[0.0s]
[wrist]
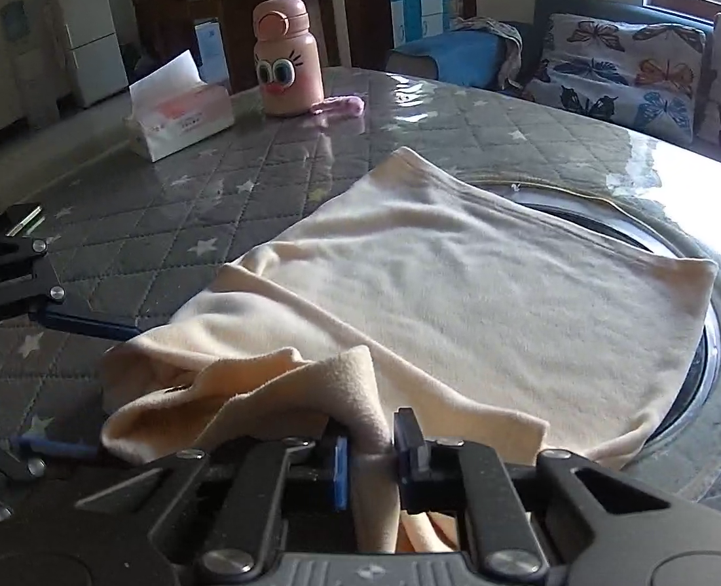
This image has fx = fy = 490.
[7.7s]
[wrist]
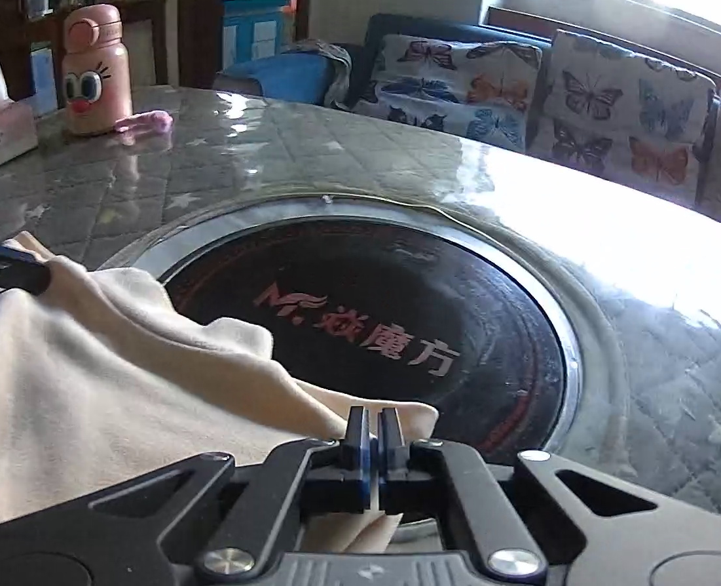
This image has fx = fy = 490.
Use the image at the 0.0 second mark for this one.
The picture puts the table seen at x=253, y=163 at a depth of 0.483 m.
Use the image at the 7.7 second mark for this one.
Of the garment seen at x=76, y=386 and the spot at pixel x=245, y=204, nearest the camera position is the garment seen at x=76, y=386.
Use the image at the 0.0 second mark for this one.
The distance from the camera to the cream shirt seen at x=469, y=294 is 0.296 m.
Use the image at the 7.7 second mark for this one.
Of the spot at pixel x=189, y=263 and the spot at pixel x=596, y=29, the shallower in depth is the spot at pixel x=189, y=263.
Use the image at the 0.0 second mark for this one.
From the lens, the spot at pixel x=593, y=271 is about 0.300 m away.
